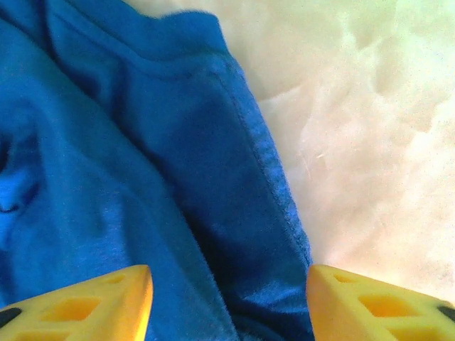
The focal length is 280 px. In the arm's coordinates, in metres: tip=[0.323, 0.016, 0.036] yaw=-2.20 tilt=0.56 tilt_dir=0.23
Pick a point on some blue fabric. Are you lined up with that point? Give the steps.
Blue fabric: pixel (139, 159)
Spot straight below the gripper: (249, 259)
Offset right in the image ≈ -0.048 m
Offset up in the image ≈ 0.039 m
Image right, in the arm's axes = (cos(yaw), sin(yaw)) = (cos(-2.20), sin(-2.20)) = (-0.589, -0.808)
Image up, in the arm's axes = (-sin(yaw), cos(yaw)) = (0.808, -0.589)
Move = offset right × image right + offset up × image up = -0.048 × (-0.589, -0.808) + 0.039 × (0.808, -0.589) = (0.060, 0.016) m
Goal = tip + move = (0.323, 0.016) + (0.060, 0.016) = (0.383, 0.032) m
Length of the move = √(0.060² + 0.016²) = 0.062 m
Lined up (within 0.02 m)? 0.062 ≥ 0.02, so no
